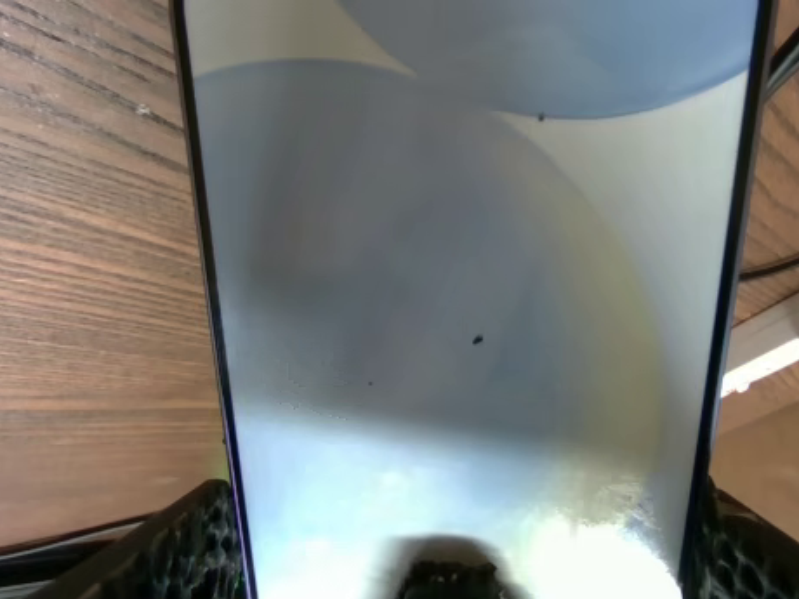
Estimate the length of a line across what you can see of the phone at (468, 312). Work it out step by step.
Physical size ≈ 6.8 cm
Endpoints: (211, 312), (730, 312)
Apparent size = 730 - 211 = 519 px
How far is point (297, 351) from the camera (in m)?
0.076
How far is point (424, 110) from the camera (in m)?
0.065
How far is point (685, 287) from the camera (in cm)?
7.2
